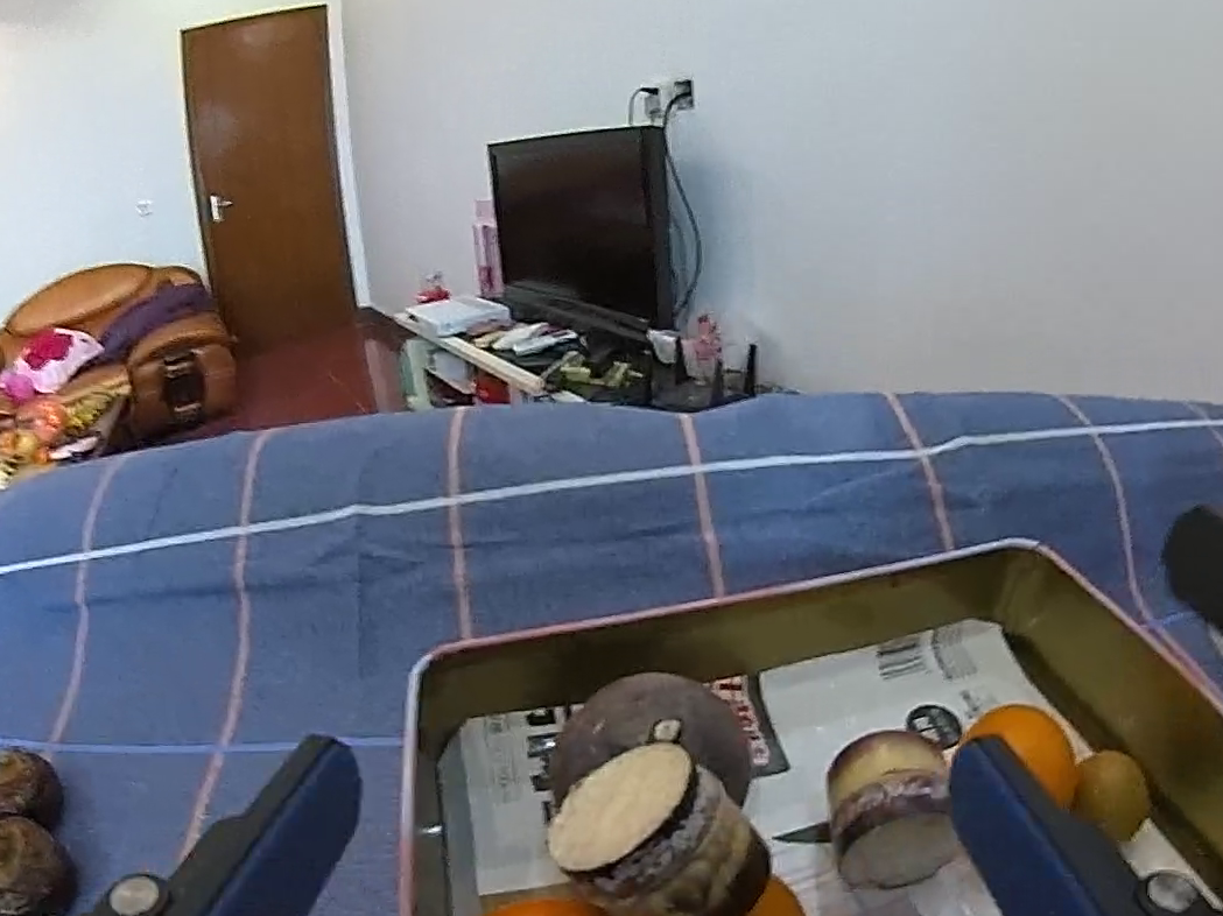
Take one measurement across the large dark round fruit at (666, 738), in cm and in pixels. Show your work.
Actual size: about 4.5 cm
Edge pixels: (558, 739), (745, 738)
Size in the image = sqrt((745 - 558)^2 + (739 - 738)^2) = 187 px
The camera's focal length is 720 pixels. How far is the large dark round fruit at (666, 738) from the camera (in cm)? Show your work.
Depth = focal length * actual size / size in the image = 720 * 4.5 / 187 = 17.3 cm
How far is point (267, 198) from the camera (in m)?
3.324
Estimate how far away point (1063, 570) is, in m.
0.199
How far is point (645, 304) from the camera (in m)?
1.490
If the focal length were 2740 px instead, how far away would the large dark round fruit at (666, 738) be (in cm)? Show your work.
Depth = focal length * actual size / size in the image = 2740 * 4.5 / 187 = 65.9 cm
